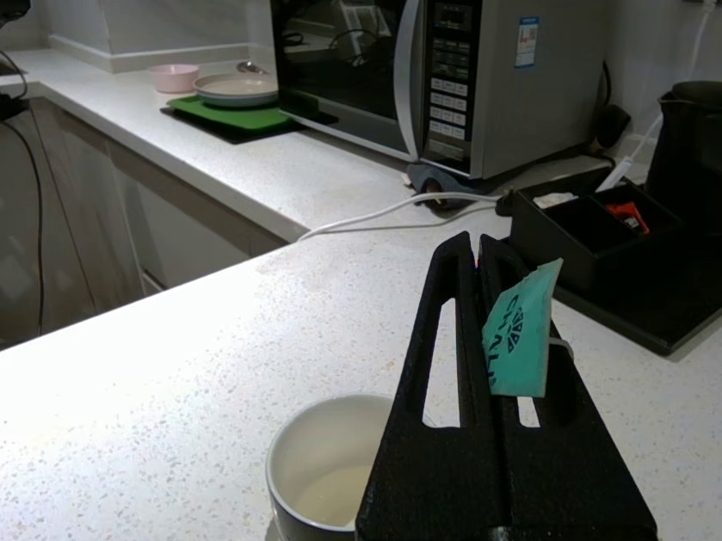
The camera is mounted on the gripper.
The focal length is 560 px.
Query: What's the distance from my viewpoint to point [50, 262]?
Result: about 66.0 in
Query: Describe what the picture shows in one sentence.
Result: A black gripper holds a small teal packet above a speckled white kitchen counter with a cup, a microwave, dishes and a black compartment box.
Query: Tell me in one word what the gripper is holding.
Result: Packet
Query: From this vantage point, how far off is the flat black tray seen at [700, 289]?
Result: about 22.6 in
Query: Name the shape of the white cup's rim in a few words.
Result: Round, like a circle
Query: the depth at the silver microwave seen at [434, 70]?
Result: about 30.4 in
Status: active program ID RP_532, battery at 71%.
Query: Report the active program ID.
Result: The active program ID is RP_532.
